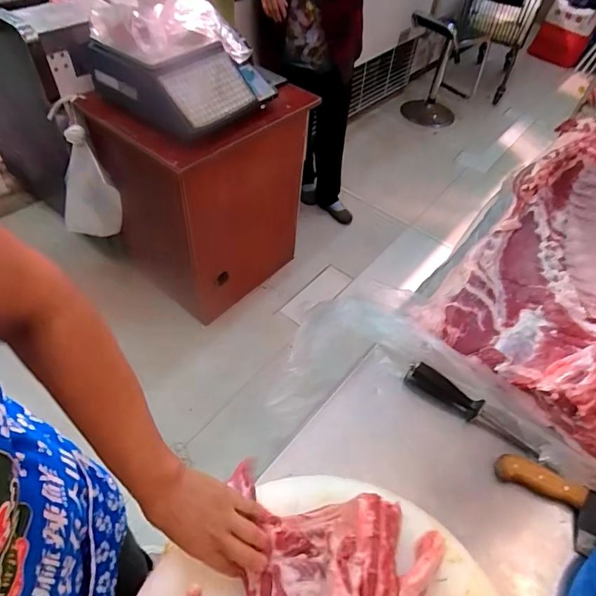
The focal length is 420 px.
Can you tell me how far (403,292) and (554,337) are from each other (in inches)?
10.86

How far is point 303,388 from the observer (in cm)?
110.8

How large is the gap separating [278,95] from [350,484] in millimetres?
1200

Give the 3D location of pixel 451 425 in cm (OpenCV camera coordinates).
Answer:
(26.1, 21.6, 71.4)

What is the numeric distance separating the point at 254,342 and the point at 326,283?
48.5 centimetres

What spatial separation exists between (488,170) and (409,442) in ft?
7.409

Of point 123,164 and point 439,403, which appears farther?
point 123,164

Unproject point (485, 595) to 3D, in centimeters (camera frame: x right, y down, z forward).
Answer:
(22.4, 35.5, 50.1)

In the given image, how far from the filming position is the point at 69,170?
149.1cm

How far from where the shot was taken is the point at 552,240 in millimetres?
902

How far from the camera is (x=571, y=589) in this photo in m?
0.572

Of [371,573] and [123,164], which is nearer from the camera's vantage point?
[371,573]

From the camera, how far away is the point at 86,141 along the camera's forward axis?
1.370 m

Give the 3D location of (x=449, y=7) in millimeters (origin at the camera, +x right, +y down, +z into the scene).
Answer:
(839, -1607, 2326)

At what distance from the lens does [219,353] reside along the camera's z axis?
173.5 centimetres

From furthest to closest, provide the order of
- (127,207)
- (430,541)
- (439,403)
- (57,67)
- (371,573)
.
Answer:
(127,207), (57,67), (439,403), (430,541), (371,573)

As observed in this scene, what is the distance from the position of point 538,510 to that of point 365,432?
0.918 feet

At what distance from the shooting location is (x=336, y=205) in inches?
90.24

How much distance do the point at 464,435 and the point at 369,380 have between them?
0.596ft

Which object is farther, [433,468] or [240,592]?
[433,468]

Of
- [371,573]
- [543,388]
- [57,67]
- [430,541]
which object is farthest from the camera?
[57,67]

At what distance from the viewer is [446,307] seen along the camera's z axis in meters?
0.805

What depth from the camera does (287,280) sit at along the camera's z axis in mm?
2025
